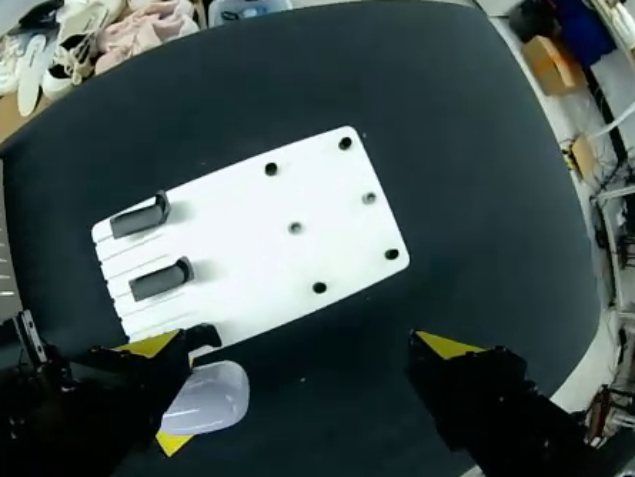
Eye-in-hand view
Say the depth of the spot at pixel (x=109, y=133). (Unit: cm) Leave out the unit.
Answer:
26.4
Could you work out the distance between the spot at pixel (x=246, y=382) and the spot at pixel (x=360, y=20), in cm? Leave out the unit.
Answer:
42.5
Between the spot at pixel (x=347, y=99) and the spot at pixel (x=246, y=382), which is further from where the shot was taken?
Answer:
spot at pixel (x=347, y=99)
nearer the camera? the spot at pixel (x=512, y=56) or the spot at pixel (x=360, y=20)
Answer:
spot at pixel (x=360, y=20)
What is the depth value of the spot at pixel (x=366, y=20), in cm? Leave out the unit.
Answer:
33.0
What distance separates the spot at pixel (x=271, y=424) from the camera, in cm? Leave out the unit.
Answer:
27.6
